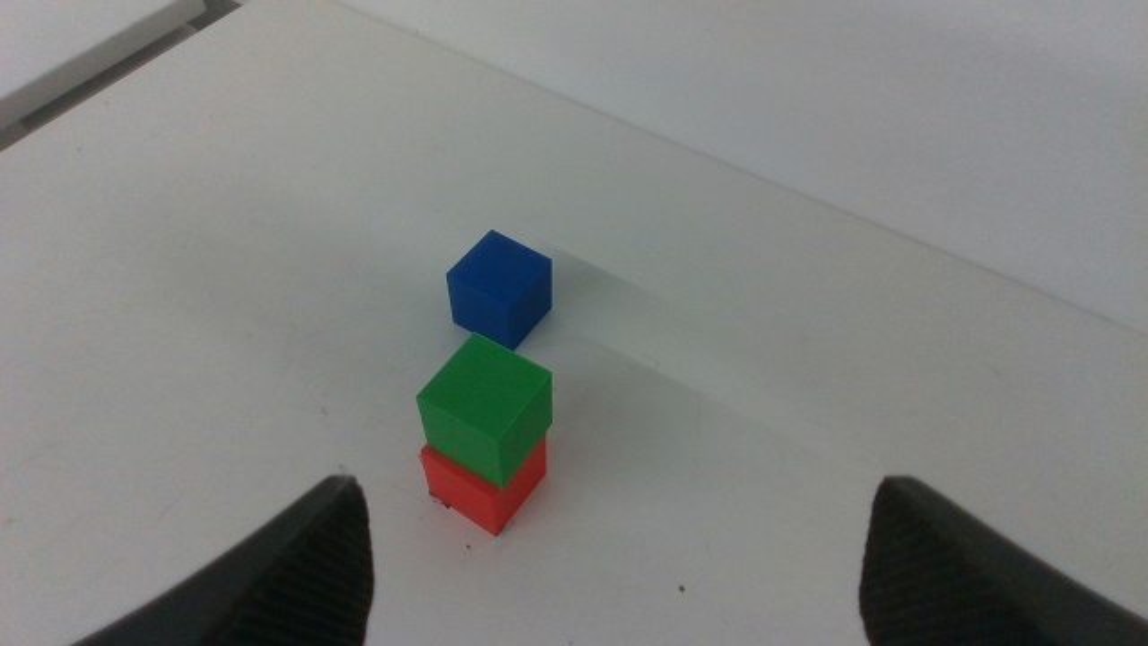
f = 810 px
Is the green cube seen at column 485, row 401 over 100 millimeters across? Write 1 for yes and 0 for no.
0
Judging by the image, which way, down or up, should the green cube seen at column 485, row 401 go to reach the small matte red cube seen at column 488, row 503?
down
The blue cube seen at column 499, row 277 remains still. In the picture, must the small matte red cube seen at column 488, row 503 travel down or up to get to it?
up
